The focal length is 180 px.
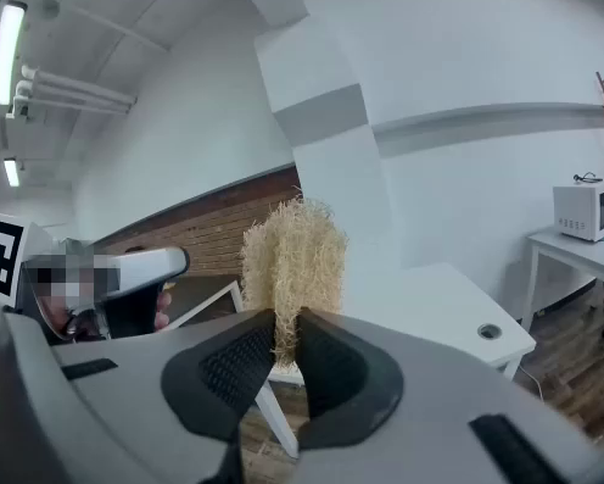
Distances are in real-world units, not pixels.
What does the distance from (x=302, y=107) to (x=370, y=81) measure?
405 mm

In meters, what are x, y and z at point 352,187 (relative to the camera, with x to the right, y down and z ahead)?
(0.237, -0.249, 0.814)

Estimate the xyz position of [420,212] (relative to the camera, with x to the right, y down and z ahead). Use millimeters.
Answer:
(643, -143, 901)

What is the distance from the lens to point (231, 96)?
90.8 cm

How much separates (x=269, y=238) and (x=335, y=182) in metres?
0.793

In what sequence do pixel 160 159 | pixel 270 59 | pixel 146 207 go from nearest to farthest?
pixel 270 59 → pixel 160 159 → pixel 146 207

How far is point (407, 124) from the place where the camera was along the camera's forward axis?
0.780m

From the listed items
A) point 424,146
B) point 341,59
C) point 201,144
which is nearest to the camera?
point 341,59

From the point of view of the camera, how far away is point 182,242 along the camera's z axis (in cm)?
148.3

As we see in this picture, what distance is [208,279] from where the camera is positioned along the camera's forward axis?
1.354 m

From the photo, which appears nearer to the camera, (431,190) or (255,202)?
(431,190)

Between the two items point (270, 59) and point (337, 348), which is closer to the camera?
point (337, 348)

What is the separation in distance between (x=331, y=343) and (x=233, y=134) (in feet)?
3.971

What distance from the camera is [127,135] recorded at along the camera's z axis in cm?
129.4

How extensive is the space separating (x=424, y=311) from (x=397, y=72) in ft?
3.434

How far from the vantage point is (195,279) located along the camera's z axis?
141.1 centimetres

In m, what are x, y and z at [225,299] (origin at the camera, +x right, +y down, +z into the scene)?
(-0.606, 0.475, 1.408)

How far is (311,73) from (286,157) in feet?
1.426

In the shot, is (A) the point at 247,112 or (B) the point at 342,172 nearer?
(B) the point at 342,172

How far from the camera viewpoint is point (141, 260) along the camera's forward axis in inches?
4.47

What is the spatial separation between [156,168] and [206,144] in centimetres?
63.1

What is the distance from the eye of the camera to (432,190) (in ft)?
2.807

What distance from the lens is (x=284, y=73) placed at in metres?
0.625
